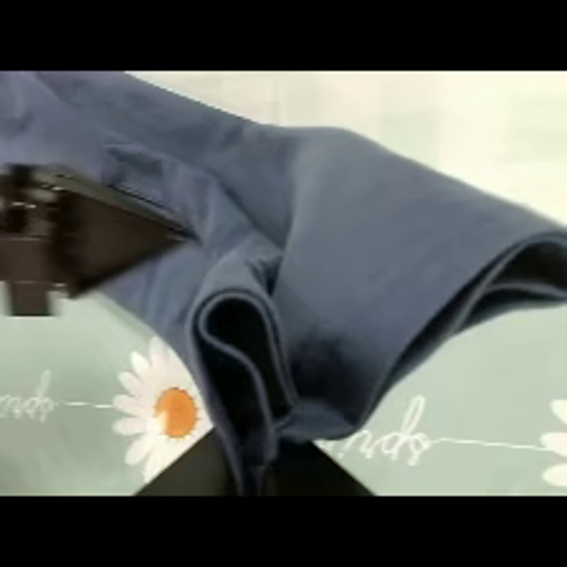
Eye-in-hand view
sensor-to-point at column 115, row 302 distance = 470 mm
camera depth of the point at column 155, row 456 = 459 mm
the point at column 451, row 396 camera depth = 371 mm
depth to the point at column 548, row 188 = 349 mm
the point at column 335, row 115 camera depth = 402 mm
